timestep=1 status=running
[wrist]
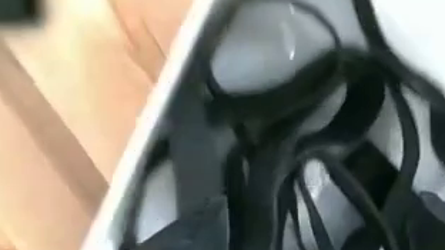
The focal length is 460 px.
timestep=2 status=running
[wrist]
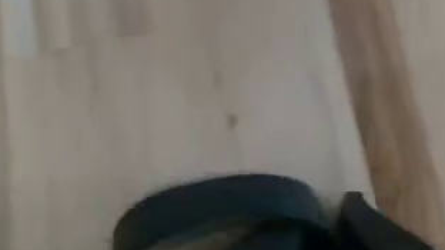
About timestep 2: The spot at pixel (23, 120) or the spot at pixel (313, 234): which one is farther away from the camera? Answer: The spot at pixel (23, 120) is further away.
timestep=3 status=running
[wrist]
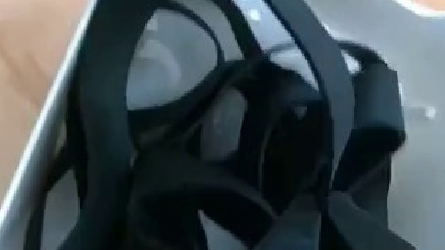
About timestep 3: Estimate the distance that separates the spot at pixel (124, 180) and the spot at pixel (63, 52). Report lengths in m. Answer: I'd say 0.059 m.
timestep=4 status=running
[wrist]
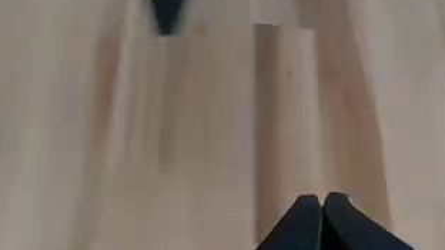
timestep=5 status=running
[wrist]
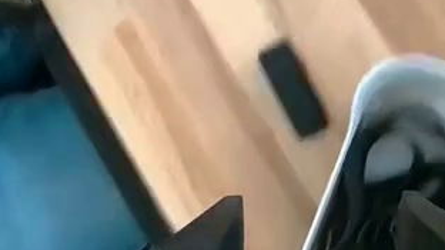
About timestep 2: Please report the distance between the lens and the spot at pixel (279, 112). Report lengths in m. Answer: I'd say 0.116 m.
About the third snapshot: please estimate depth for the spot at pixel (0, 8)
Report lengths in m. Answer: The spot at pixel (0, 8) sits about 0.168 m away.
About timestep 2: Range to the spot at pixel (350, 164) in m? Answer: Approximately 0.110 m.
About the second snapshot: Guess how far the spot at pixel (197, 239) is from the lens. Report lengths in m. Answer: Its depth is about 0.101 m.
